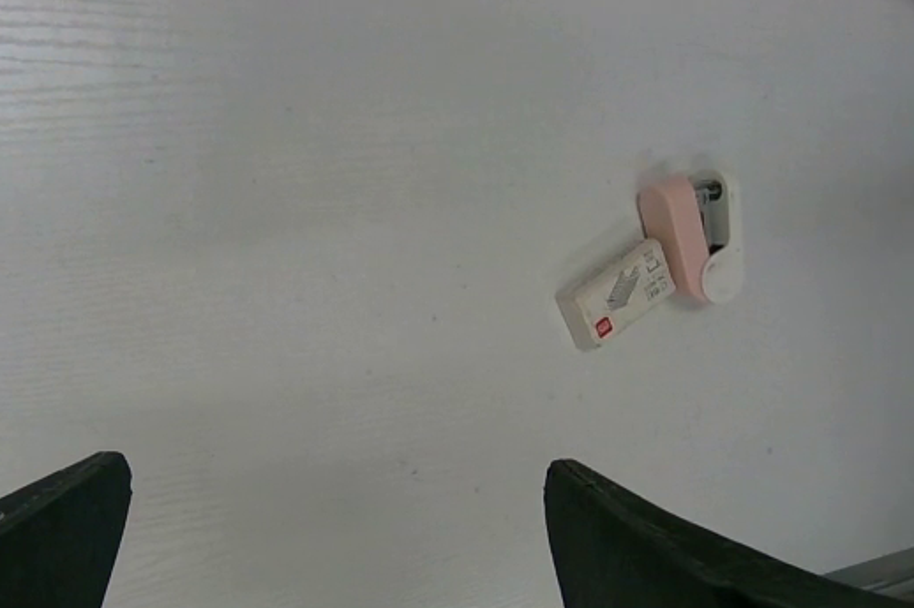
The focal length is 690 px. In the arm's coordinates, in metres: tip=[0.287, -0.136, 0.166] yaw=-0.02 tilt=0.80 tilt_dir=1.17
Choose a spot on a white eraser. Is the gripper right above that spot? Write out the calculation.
White eraser: pixel (618, 293)
Going straight down, the gripper lands at: (216, 380)
Gap right in the image ≈ 0.186 m
Gap up in the image ≈ 0.037 m
Image right, in the arm's axes = (cos(yaw), sin(yaw)) = (cos(-0.02), sin(-0.02)) = (1.000, -0.020)
Image up, in the arm's axes = (-sin(yaw), cos(yaw)) = (0.020, 1.000)
Move = gap right * image right + gap up * image up = 0.186 * (1.000, -0.020) + 0.037 * (0.020, 1.000) = (0.187, 0.033) m
New position = tip + move = (0.287, -0.136) + (0.187, 0.033) = (0.474, -0.103) m
Length of the move = sqrt(0.187^2 + 0.033^2) = 0.190 m
Lined up (within 0.02 m)? 0.190 >= 0.02, so no
